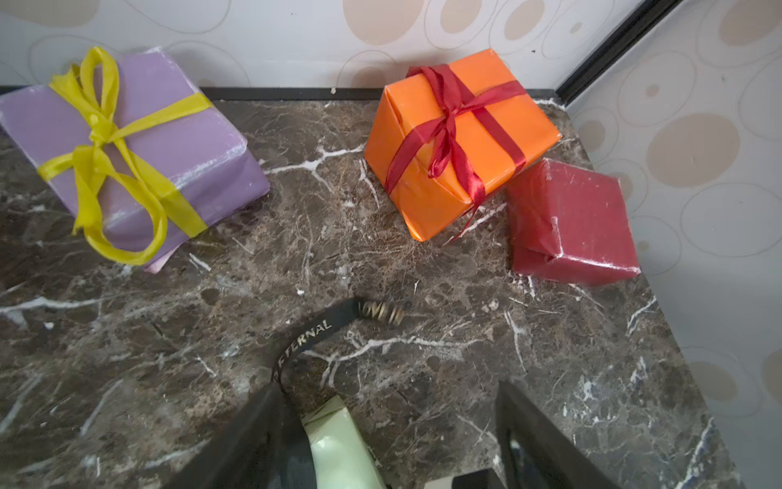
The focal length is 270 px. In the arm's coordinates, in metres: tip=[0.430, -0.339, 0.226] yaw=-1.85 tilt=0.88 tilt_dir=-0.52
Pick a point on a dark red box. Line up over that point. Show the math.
Dark red box: pixel (570, 221)
Where the gripper would land: (331, 372)
Gap right in the picture ~ 0.270 m
Gap up in the picture ~ 0.158 m
Picture right, in the arm's axes = (cos(yaw), sin(yaw)) = (cos(-1.85), sin(-1.85)) = (-0.276, -0.961)
Picture up, in the arm's axes = (-sin(yaw), cos(yaw)) = (0.961, -0.276)
Move = gap right * picture right + gap up * picture up = 0.270 * (-0.276, -0.961) + 0.158 * (0.961, -0.276) = (0.077, -0.303) m
New position = tip + move = (0.430, -0.339) + (0.077, -0.303) = (0.507, -0.642) m
Length of the move = sqrt(0.077**2 + (-0.303)**2) = 0.313 m
Lined up to begin with (within 0.02 m)? 0.313 >= 0.02, so no
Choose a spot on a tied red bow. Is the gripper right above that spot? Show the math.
Tied red bow: pixel (449, 122)
Where the gripper would land: (331, 372)
Gap right in the picture ~ 0.086 m
Gap up in the picture ~ 0.212 m
Picture right, in the arm's axes = (cos(yaw), sin(yaw)) = (cos(-1.85), sin(-1.85)) = (-0.276, -0.961)
Picture up, in the arm's axes = (-sin(yaw), cos(yaw)) = (0.961, -0.276)
Move = gap right * picture right + gap up * picture up = 0.086 * (-0.276, -0.961) + 0.212 * (0.961, -0.276) = (0.180, -0.141) m
New position = tip + move = (0.430, -0.339) + (0.180, -0.141) = (0.610, -0.480) m
Length of the move = sqrt(0.180**2 + (-0.141)**2) = 0.229 m
Lined up (within 0.02 m)? 0.229 >= 0.02, so no
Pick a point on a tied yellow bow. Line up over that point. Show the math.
Tied yellow bow: pixel (105, 139)
Where the gripper would land: (331, 372)
Gap right in the picture ~ -0.190 m
Gap up in the picture ~ 0.159 m
Picture right, in the arm's axes = (cos(yaw), sin(yaw)) = (cos(-1.85), sin(-1.85)) = (-0.276, -0.961)
Picture up, in the arm's axes = (-sin(yaw), cos(yaw)) = (0.961, -0.276)
Move = gap right * picture right + gap up * picture up = -0.190 * (-0.276, -0.961) + 0.159 * (0.961, -0.276) = (0.205, 0.139) m
New position = tip + move = (0.430, -0.339) + (0.205, 0.139) = (0.635, -0.200) m
Length of the move = sqrt(0.205**2 + 0.139**2) = 0.248 m
Lined up to begin with (within 0.02 m)? 0.248 >= 0.02, so no
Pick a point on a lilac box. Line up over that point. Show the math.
Lilac box: pixel (168, 147)
Where the gripper would land: (331, 372)
Gap right in the picture ~ -0.153 m
Gap up in the picture ~ 0.166 m
Picture right, in the arm's axes = (cos(yaw), sin(yaw)) = (cos(-1.85), sin(-1.85)) = (-0.276, -0.961)
Picture up, in the arm's axes = (-sin(yaw), cos(yaw)) = (0.961, -0.276)
Move = gap right * picture right + gap up * picture up = -0.153 * (-0.276, -0.961) + 0.166 * (0.961, -0.276) = (0.202, 0.101) m
New position = tip + move = (0.430, -0.339) + (0.202, 0.101) = (0.632, -0.238) m
Length of the move = sqrt(0.202**2 + 0.101**2) = 0.226 m
Lined up to begin with (within 0.02 m)? 0.226 >= 0.02, so no
